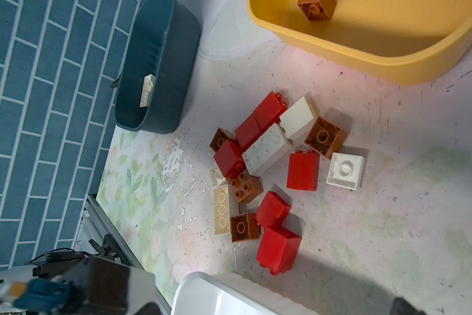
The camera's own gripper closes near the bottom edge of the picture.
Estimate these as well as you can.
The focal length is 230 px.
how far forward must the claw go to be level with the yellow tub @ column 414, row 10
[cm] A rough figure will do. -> Approx. 21 cm.
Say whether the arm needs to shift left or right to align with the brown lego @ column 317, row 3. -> Right for the brown lego @ column 317, row 3.
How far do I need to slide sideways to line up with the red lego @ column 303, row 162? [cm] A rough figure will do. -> My estimate is 4 cm right.
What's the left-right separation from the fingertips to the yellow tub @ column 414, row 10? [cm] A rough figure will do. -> Should be 14 cm right.
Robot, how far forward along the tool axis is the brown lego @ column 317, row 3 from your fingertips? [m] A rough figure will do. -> Estimated 0.26 m.
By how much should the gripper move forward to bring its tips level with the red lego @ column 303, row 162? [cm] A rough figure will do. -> Close to 18 cm.
